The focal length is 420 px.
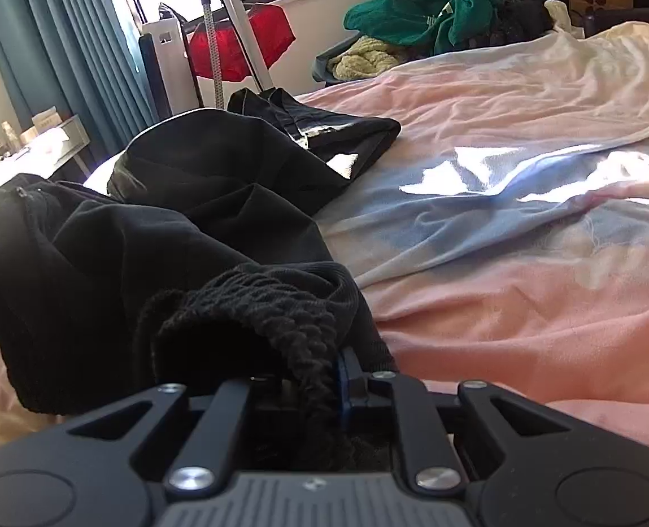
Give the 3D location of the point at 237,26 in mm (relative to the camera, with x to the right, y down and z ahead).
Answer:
(-264, -724, 1127)

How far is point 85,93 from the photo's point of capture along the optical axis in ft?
5.571

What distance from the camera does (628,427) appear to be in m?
0.147

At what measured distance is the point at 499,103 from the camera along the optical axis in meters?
0.505

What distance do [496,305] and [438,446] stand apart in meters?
0.199

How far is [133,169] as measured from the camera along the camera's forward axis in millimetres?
366

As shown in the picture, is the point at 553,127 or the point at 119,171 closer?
the point at 119,171

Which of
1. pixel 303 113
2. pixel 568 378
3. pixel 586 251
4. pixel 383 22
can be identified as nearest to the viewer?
pixel 568 378

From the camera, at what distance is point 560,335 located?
20.4 centimetres

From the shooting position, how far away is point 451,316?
0.251 meters

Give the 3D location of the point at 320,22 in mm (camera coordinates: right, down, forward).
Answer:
(-14, -1062, 1647)

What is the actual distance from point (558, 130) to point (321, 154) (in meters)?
0.284

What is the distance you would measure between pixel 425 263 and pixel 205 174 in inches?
8.35

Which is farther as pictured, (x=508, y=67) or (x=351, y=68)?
(x=351, y=68)

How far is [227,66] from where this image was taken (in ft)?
4.323

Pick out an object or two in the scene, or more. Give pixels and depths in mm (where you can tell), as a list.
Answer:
- black garment (112, 258)
- metal stand (242, 26): 1127 mm
- bed sheet (564, 258): 255 mm

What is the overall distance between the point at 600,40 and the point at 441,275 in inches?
27.67

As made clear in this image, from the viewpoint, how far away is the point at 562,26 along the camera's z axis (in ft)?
3.643
